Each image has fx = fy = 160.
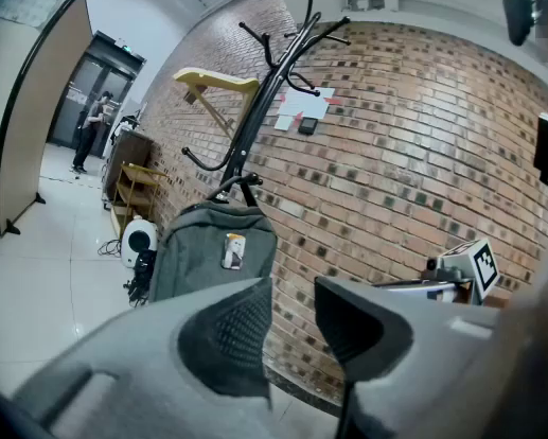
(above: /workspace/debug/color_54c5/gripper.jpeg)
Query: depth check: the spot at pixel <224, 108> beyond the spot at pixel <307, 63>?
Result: Yes
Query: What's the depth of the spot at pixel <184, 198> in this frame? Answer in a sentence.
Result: The spot at pixel <184, 198> is at a depth of 123.7 centimeters.
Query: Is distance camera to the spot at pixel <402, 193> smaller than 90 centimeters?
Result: Yes
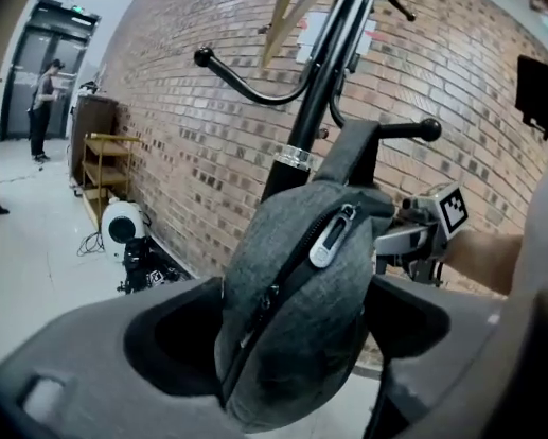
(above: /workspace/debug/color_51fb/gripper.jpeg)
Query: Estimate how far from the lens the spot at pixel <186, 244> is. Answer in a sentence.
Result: From the lens, the spot at pixel <186, 244> is about 96.2 centimeters away.
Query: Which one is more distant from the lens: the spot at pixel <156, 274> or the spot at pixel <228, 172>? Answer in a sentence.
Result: Of the spot at pixel <156, 274> and the spot at pixel <228, 172>, the more remote from the camera is the spot at pixel <156, 274>.
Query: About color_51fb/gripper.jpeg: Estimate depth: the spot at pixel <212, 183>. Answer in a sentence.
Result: The range from the camera to the spot at pixel <212, 183> is 76.7 centimeters.
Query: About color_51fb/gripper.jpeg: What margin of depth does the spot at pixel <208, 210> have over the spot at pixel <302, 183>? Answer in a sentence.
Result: Subtracting the depth of the spot at pixel <302, 183> from that of the spot at pixel <208, 210> gives 62.8 centimeters.
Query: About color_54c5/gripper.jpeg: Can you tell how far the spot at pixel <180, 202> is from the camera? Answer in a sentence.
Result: The camera is separated from the spot at pixel <180, 202> by 126.8 centimeters.
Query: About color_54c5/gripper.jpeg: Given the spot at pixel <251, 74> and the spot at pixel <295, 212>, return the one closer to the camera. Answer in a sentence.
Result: Out of the spot at pixel <251, 74> and the spot at pixel <295, 212>, closest to the camera is the spot at pixel <295, 212>.
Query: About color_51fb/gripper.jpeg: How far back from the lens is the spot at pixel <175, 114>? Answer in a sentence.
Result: The spot at pixel <175, 114> has a depth from the camera of 79.3 centimeters.
